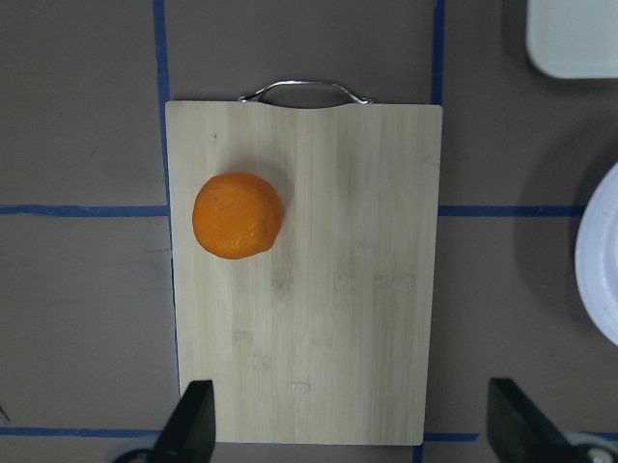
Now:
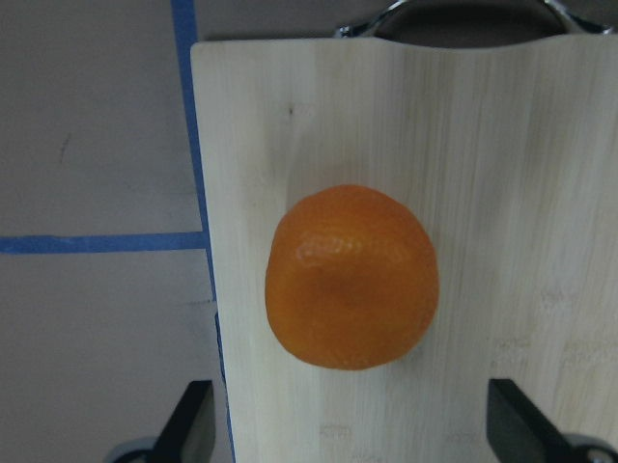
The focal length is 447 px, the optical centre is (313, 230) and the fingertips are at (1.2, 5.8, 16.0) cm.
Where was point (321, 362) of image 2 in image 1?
[217, 248]
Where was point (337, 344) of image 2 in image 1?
[225, 237]
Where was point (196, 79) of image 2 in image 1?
[167, 120]
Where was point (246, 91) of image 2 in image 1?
[192, 125]
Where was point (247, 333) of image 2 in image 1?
[189, 265]
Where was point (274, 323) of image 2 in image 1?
[195, 229]
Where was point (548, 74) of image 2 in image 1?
[343, 123]
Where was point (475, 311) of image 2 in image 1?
[321, 253]
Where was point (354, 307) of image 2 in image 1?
[232, 217]
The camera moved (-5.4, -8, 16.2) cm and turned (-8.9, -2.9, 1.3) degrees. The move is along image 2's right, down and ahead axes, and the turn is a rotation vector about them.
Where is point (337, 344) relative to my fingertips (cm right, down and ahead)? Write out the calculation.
Same point in image 1: (225, 237)
Lens distortion: small
Corrected for the turn = (225, 237) rotated by (8.9, 2.9, -1.3) degrees = (247, 169)
Parallax in y = 169 − 344 = -175 px
Pixels from centre = 169 − 230 = -61 px
Depth = (focal length × move down − pixels from centre × move ahead) ÷ parallax = (447 × (-8) − (-61) × 16.2) ÷ (-175) = (-3576 − (-988.2)) ÷ (-175) = -2587.8 ÷ (-175) = 14.8 cm
Right of the camera = (x − centre x) × depth ÷ focal length = (337 − 313) × 14.8 ÷ 447 = 0.8 cm
Down from the camera = (y − centre y) × depth ÷ focal length = (344 − 230) × 14.8 ÷ 447 = 3.8 cm
From the fingertips = (right, down, depth) − fingertips = (0.8, 3.8, 14.8) − (1.2, 5.8, 16.0) = (-0.4, -2.0, -1.2) cm
Is that point where the fingertips would close? no
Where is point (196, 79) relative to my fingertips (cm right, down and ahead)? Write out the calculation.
Same point in image 1: (167, 120)
Lens distortion: small, but the shift is too small to rely on once the turn is undone
Depth by eye ≈ 17.9 cm
Right of the camera = (x − centre x) × depth ÷ focal length = (196 − 313) × 17.9 ÷ 447 = -4.7 cm
Down from the camera = (y − centre y) × depth ÷ focal length = (79 − 230) × 17.9 ÷ 447 = -6.0 cm
From the fingertips = (right, down, depth) − fingertips = (-4.7, -6.0, 17.9) − (1.2, 5.8, 16.0) = (-5.9, -11.8, 1.9) cm
Is that point where the fingertips would close? no
